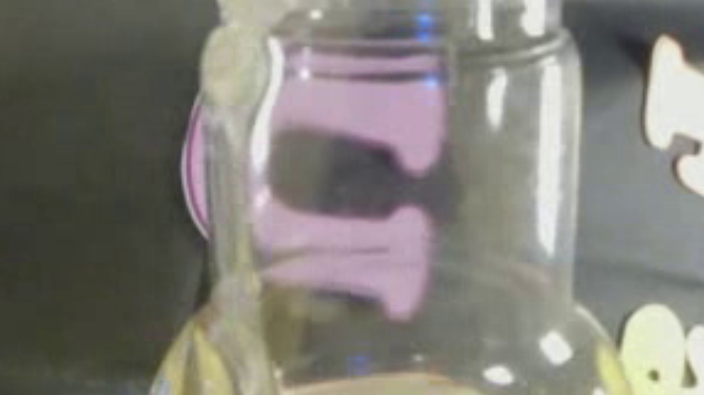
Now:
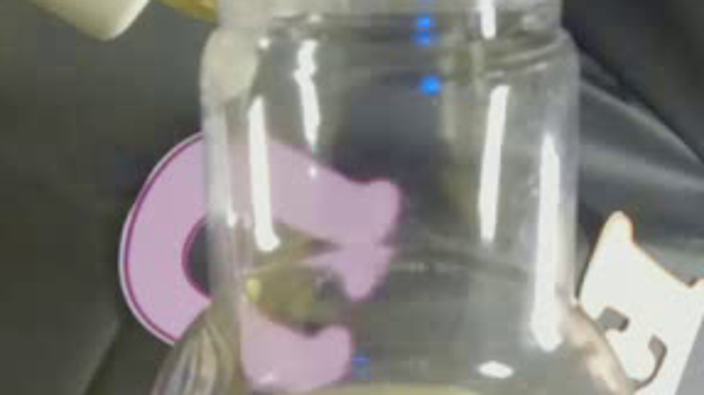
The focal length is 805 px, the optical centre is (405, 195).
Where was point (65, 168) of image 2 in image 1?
[109, 121]
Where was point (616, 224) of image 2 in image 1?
[665, 48]
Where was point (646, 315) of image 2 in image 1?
out of view
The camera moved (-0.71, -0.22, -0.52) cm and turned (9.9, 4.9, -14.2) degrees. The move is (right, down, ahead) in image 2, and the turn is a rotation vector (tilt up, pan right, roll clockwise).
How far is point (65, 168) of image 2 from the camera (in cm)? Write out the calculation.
In image 1: (109, 121)
Lens distortion: too large to triangulate
Depth ≈ 80.6 cm
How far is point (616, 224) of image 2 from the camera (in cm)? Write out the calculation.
In image 1: (665, 48)
Lens distortion: too large to triangulate
Depth ≈ 128.9 cm
